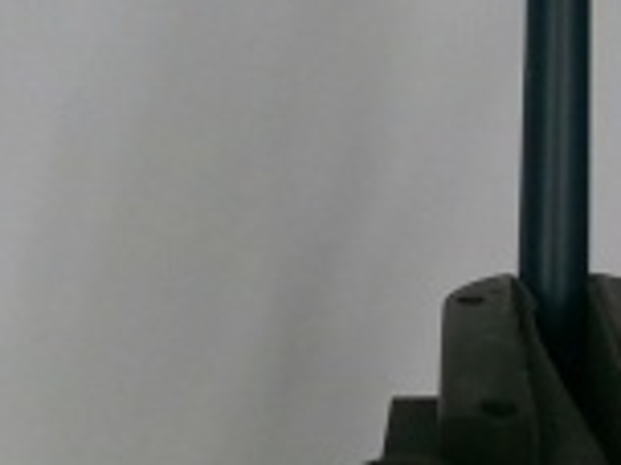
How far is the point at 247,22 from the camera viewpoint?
0.207 meters

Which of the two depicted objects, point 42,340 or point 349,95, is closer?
point 349,95

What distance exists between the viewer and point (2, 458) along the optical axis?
0.765 ft

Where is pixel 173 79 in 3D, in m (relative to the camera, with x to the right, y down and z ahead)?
(-0.030, -0.034, 0.212)

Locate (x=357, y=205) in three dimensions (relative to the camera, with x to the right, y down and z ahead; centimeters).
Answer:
(1.1, -0.6, 20.6)

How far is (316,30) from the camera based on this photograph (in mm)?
204

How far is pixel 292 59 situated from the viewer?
20.6cm

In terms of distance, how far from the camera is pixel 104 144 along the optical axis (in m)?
0.218

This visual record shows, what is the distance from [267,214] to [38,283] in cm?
5.9

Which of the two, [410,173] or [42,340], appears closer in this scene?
[410,173]

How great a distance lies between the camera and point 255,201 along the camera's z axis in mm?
212

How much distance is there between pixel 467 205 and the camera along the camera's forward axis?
20.1 cm

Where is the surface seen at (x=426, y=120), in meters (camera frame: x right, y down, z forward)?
(0.027, -0.025, 0.201)

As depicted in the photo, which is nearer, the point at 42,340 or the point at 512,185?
the point at 512,185

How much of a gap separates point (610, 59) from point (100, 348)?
0.452ft

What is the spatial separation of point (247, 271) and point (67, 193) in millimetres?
46

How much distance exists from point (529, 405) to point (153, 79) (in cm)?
15.5

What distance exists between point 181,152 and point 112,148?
16mm

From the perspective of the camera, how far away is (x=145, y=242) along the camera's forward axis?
21.9 centimetres

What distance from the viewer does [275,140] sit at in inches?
8.22

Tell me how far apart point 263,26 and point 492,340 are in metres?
0.133
